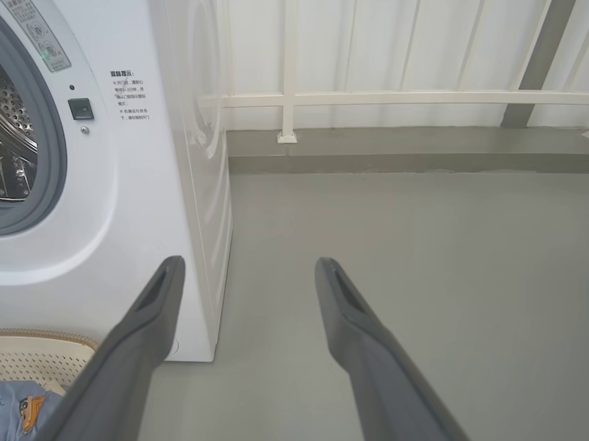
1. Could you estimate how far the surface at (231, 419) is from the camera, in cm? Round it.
around 51 cm
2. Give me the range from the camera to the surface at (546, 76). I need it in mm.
around 1334 mm
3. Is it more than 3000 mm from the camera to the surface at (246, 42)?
no
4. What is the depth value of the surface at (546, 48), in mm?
around 1268 mm
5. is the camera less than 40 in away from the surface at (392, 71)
no
